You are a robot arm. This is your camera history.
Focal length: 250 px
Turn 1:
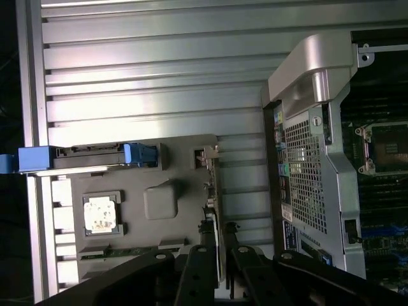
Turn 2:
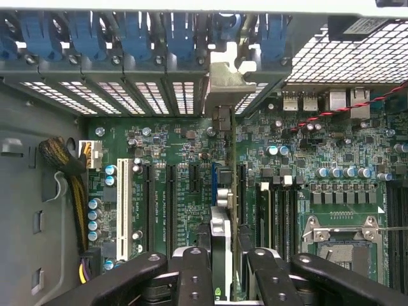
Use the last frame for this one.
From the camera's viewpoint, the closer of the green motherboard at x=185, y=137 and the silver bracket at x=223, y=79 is the silver bracket.
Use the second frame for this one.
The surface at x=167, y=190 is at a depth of 22.3 cm.
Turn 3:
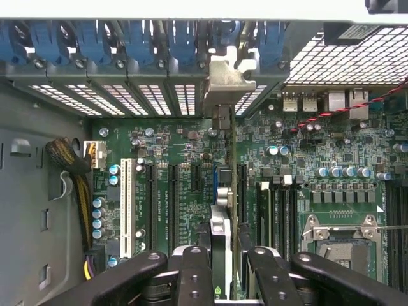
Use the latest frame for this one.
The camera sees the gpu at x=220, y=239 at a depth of 13.6 cm.
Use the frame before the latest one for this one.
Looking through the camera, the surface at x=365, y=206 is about 23.3 cm away.
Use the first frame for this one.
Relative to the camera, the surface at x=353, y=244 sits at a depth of 20.7 cm.
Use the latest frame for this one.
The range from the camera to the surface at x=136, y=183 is 23.0 cm.
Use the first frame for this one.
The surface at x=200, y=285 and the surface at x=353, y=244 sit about 18.3 cm from each other.
